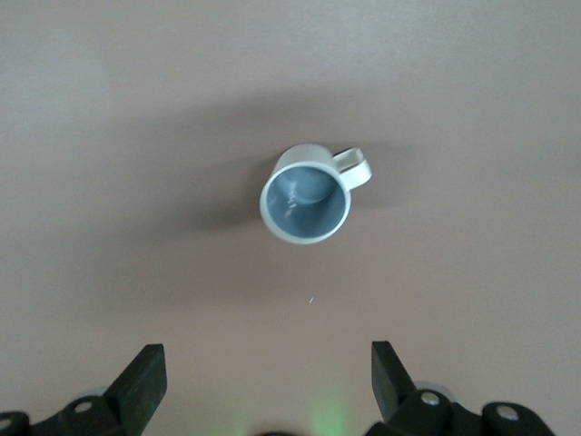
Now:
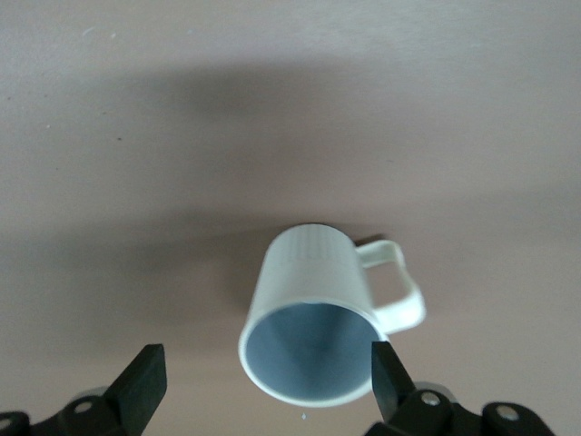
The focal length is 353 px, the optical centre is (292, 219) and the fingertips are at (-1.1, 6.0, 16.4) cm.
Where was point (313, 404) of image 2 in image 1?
[314, 239]
